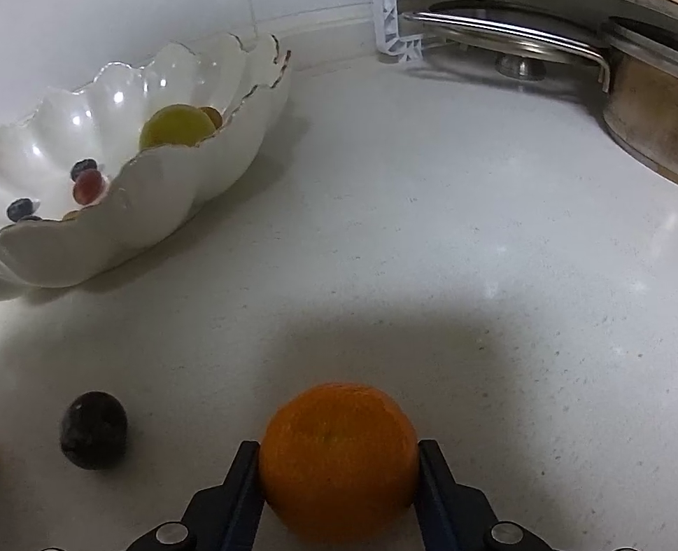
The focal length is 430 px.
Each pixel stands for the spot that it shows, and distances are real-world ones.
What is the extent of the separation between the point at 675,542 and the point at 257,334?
0.177m

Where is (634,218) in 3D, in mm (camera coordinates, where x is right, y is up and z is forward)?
(170, 39, 207)

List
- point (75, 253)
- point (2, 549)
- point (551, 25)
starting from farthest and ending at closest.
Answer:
point (551, 25), point (75, 253), point (2, 549)

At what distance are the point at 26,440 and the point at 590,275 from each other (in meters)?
0.267

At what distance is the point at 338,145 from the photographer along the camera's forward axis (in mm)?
283

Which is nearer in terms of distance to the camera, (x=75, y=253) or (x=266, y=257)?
(x=75, y=253)

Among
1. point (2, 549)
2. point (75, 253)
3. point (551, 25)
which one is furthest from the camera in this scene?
point (551, 25)

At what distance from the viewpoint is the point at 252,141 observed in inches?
8.09

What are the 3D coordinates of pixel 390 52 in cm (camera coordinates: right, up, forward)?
(5.2, 23.3, 40.4)

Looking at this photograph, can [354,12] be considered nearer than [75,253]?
No

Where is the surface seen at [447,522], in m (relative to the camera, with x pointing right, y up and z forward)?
(0.022, -0.048, 0.072)

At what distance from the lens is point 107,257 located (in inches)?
7.19

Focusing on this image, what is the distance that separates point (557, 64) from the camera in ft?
1.396

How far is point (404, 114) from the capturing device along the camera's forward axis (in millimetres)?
315

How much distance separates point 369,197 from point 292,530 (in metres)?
0.177

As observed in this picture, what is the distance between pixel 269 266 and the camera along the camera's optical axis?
0.658ft

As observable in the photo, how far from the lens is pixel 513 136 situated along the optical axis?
0.918ft

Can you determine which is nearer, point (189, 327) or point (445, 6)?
point (189, 327)

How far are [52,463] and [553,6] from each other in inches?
24.09

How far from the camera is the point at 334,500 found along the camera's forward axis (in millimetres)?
90

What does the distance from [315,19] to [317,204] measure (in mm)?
297

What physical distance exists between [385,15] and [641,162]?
27.0 centimetres

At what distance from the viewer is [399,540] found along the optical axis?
108mm
